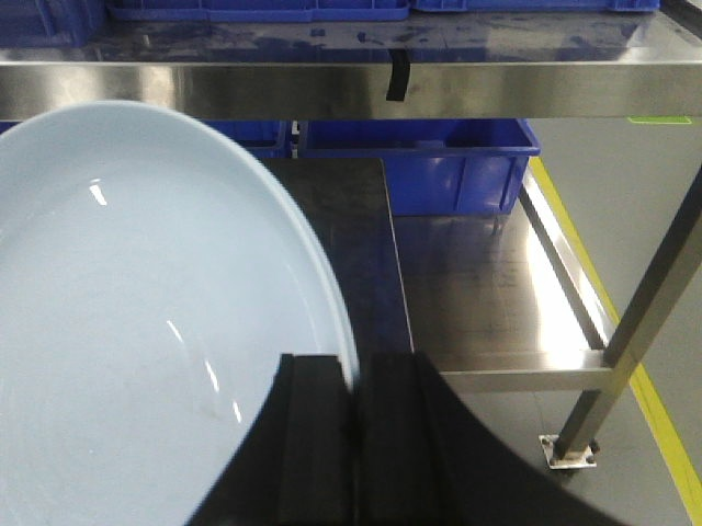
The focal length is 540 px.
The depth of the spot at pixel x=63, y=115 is 15.1 cm.
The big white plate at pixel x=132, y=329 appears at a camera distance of 16.2 cm.
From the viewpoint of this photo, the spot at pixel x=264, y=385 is 14.9 cm away.
